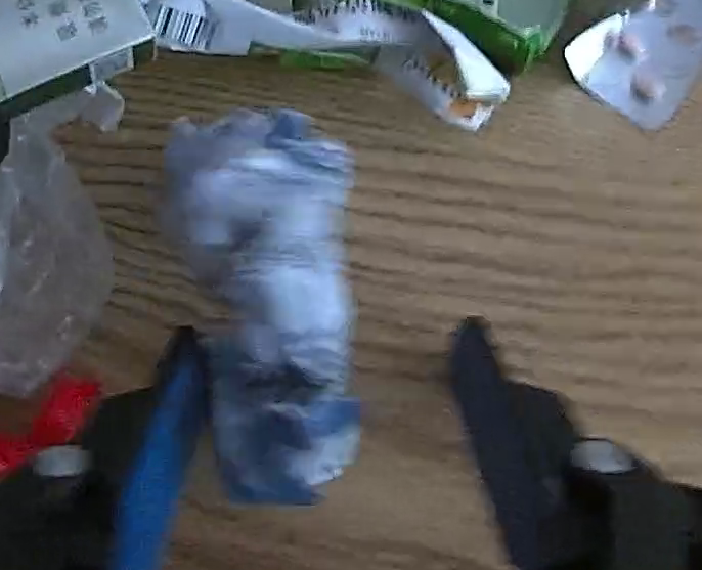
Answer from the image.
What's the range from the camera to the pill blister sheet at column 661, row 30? The camera is 17.1cm from the pill blister sheet at column 661, row 30.
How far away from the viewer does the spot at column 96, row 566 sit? I'd estimate 6.4cm.
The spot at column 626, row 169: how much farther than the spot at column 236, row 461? 4.7cm, approximately.
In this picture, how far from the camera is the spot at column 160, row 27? 13.3cm from the camera.
